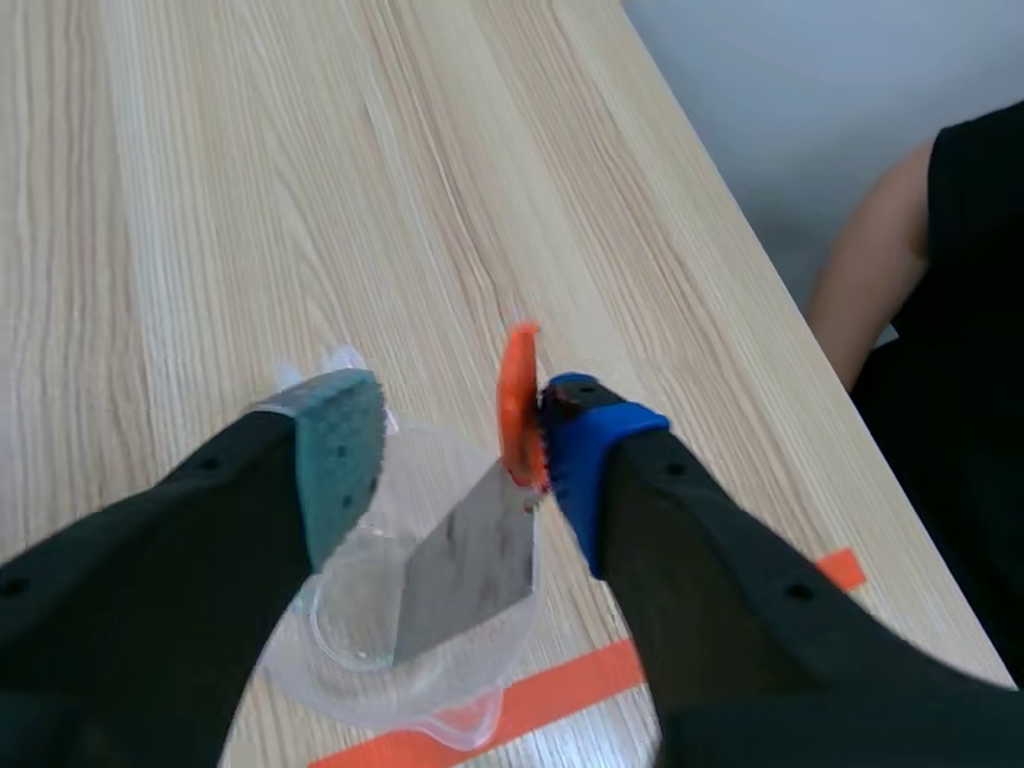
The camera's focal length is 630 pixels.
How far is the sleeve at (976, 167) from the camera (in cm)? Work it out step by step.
True size ≈ 10.6 cm
Edges: (976, 119), (976, 252)
Size in pixels = 252 - 119 = 133 px
Depth = focal length · true size / size in pixels = 630 · 10.6 / 133 = 50.2 cm
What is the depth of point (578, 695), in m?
0.27
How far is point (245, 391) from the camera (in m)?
0.29
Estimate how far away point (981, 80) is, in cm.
59.2
